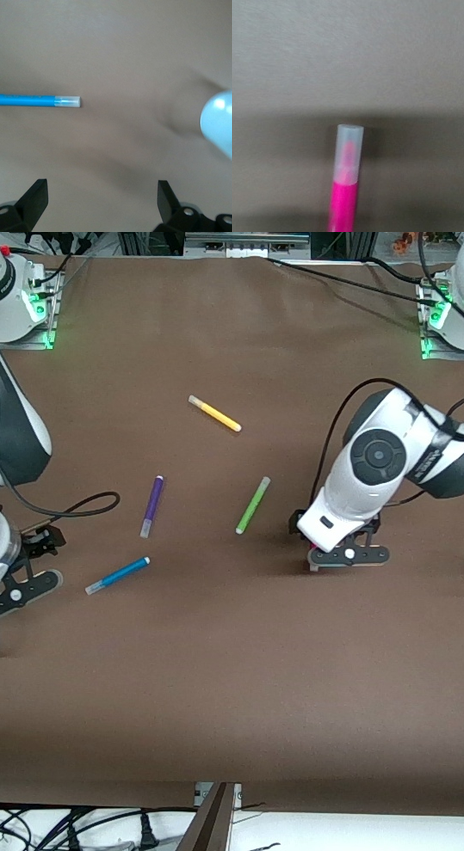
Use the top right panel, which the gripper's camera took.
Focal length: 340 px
Prompt: What is the distance between the camera and the spot at (321, 88)?
A. 21.0 cm
B. 43.6 cm
C. 10.1 cm
D. 90.3 cm
Response: A

Prompt: The spot at (373, 55) is how far from the camera?
A. 20.8 cm
B. 10.7 cm
Response: A

Prompt: i need the depth for the spot at (251, 3)
A. 20.1 cm
B. 42.6 cm
Response: A

Prompt: The spot at (299, 3) closer than 10 cm to the lens?
A. No
B. Yes
Response: A

Prompt: What's the distance from my viewpoint to the spot at (366, 228)?
A. 6.4 cm
B. 42.2 cm
C. 12.0 cm
D. 22.5 cm
Response: D

Prompt: Let me know the depth of the spot at (235, 58).
A. 20.6 cm
B. 43.6 cm
Response: A

Prompt: camera to the spot at (378, 206) distance pls
A. 22.3 cm
B. 10.6 cm
Response: A

